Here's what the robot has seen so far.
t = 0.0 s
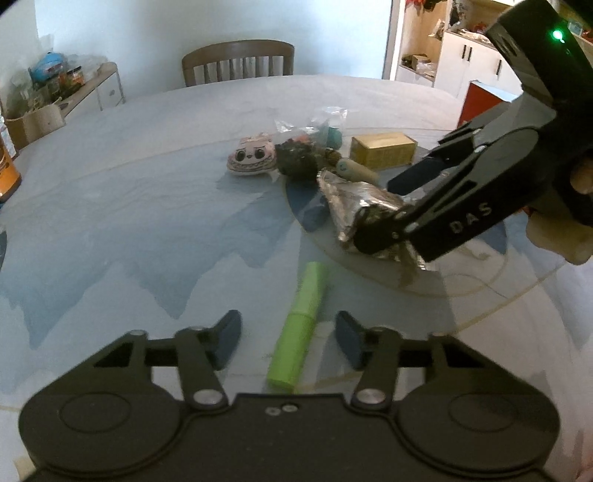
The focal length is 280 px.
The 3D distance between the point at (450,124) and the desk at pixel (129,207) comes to 19.9 inches.
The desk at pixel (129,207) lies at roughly 7.3 inches from the camera.
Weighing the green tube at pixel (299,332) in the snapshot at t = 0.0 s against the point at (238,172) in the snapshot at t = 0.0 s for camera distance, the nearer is the green tube at pixel (299,332) in the snapshot at t = 0.0 s.
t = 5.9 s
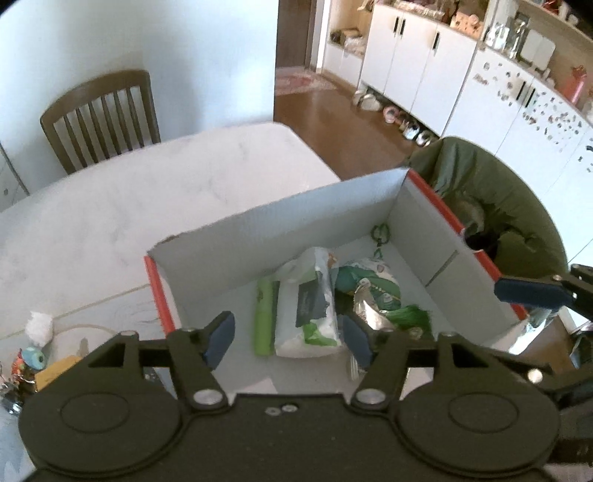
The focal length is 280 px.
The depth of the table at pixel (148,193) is 13.6 inches.
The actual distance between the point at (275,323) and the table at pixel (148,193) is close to 10.4 inches.
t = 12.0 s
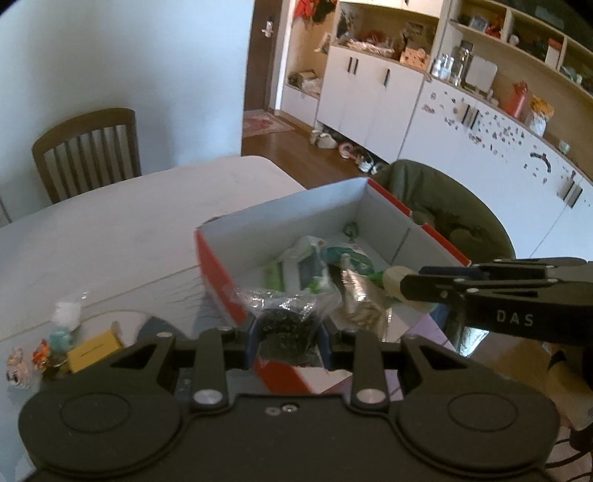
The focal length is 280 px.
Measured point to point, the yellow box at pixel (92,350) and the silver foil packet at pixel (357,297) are 12.2 inches apart.
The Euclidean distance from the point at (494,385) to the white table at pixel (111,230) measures 18.3 inches.
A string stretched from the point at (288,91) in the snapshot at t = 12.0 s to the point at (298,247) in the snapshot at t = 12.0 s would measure 99.9 inches.
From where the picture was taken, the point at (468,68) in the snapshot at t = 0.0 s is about 57.9 inches away.
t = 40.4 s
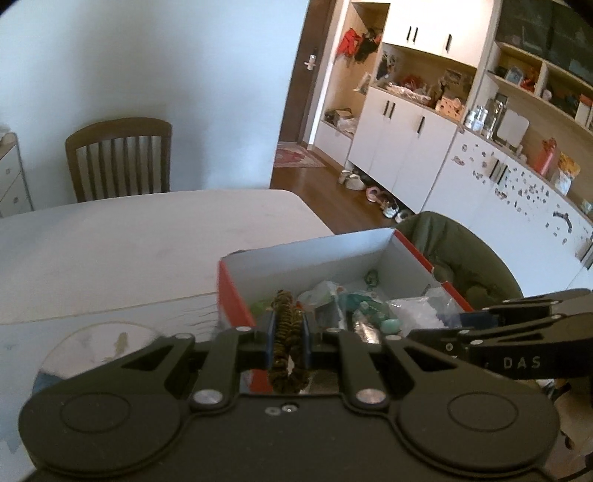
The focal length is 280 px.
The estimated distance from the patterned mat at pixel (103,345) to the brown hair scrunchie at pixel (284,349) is 11.7 inches.
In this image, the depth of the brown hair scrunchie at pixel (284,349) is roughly 4.8 inches.
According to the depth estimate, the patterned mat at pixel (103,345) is 10.5 inches from the camera.
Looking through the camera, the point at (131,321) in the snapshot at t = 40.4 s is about 12.4 inches away.
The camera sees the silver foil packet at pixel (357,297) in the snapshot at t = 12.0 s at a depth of 12.4 inches.
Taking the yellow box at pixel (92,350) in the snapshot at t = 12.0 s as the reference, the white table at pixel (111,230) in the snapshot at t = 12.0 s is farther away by 5.7 inches.
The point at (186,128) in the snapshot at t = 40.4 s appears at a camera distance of 35.4 inches.
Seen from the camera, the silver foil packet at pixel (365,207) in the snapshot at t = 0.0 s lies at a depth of 6.6 inches.
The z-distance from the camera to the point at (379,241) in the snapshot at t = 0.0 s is 6.5 inches.
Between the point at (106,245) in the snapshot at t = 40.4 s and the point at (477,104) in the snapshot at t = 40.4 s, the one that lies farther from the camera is the point at (477,104) in the snapshot at t = 40.4 s.
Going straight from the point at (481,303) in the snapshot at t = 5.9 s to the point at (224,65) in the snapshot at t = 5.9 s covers 43.1 inches.
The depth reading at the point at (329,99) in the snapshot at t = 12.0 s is 77.8 inches.
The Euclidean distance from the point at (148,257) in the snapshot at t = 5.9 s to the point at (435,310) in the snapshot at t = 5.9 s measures 11.7 inches.
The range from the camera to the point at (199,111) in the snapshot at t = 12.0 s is 39.5 inches.
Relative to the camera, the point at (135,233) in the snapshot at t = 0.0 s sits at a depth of 6.7 inches.
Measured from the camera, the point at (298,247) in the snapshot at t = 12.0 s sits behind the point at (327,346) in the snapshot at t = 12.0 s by 10.2 inches.
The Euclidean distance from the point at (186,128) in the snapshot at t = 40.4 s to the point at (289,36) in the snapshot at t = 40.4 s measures 20.8 inches.
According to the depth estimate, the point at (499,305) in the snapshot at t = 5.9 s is 8.0 inches from the camera.
